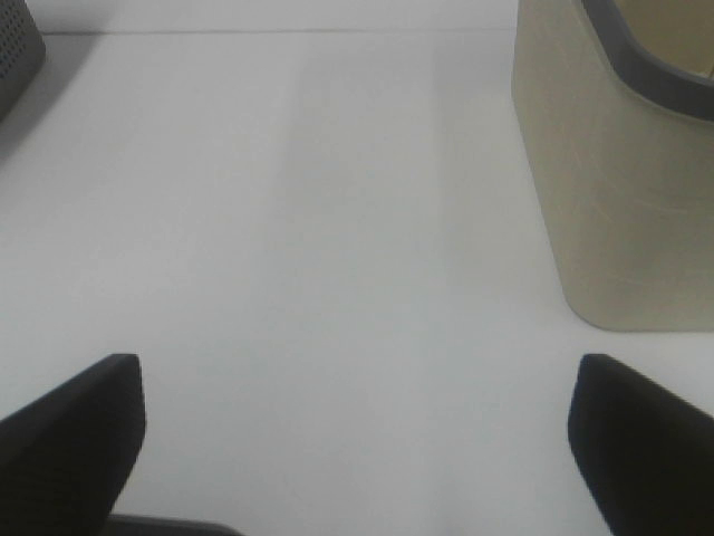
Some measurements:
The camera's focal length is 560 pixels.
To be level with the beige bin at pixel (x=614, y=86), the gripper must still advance 196 mm.
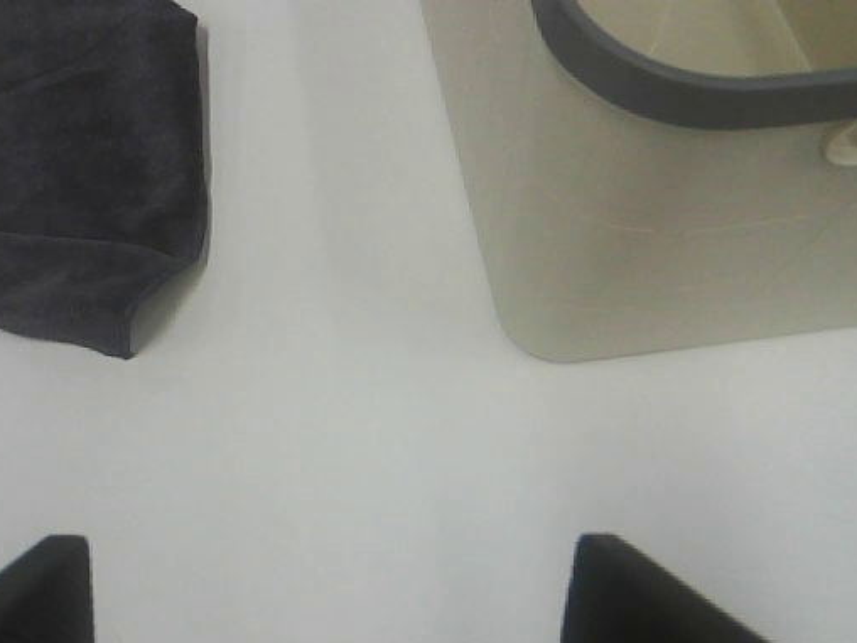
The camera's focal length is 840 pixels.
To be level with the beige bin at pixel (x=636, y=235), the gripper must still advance 203 mm.
